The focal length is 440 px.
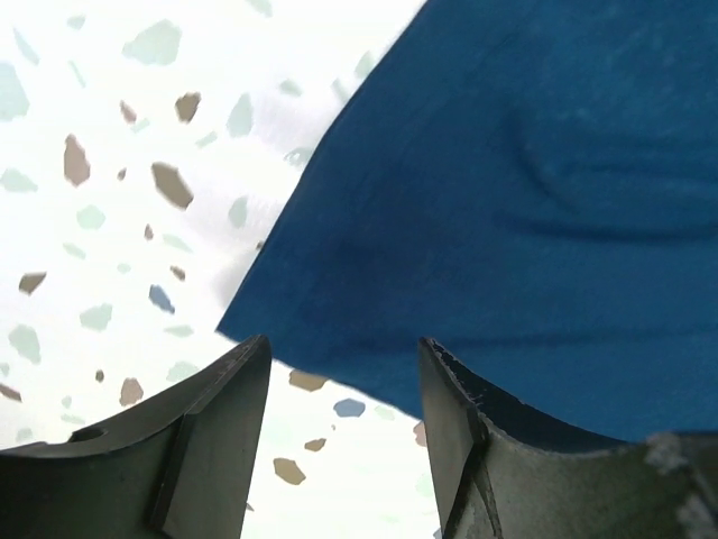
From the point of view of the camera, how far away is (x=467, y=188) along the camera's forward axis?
0.171m

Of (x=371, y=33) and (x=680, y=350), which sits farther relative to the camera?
(x=680, y=350)

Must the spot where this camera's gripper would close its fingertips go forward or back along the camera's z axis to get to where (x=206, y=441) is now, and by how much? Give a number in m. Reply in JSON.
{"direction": "back", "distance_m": 0.061}

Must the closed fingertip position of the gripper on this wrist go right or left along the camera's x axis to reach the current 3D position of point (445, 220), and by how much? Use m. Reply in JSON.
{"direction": "right", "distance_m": 0.040}

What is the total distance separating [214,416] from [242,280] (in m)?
0.112

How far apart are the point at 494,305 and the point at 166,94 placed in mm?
158

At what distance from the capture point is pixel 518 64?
0.153m

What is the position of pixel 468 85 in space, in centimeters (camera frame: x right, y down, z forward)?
(3.7, -6.8, 15.7)

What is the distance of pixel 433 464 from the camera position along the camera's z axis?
0.116 m

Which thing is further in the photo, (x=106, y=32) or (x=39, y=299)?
(x=39, y=299)

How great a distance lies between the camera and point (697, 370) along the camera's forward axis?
18.8 centimetres

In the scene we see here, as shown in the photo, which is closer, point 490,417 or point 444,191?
point 490,417

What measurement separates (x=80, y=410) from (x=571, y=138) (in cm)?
27.7

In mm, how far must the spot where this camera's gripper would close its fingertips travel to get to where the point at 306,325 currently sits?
57

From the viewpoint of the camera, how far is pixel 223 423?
3.84 inches

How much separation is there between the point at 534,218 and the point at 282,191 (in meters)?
0.102

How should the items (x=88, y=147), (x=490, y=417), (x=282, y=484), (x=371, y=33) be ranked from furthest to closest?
(x=282, y=484), (x=88, y=147), (x=371, y=33), (x=490, y=417)

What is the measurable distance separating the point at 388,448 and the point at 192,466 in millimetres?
162

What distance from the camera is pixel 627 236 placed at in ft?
0.560

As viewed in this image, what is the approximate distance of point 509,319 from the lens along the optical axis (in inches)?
7.45

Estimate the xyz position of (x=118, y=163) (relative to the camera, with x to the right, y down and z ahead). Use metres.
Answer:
(-0.104, -0.046, 0.182)

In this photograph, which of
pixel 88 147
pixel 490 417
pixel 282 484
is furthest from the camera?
pixel 282 484

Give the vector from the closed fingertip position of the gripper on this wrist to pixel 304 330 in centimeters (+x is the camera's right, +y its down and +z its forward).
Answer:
(-2.0, 0.2, 5.5)

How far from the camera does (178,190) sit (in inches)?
7.26

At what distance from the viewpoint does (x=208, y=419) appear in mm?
88

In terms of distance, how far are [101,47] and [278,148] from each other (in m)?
0.076

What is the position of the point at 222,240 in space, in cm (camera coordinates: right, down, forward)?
(-6.3, -1.4, 19.1)
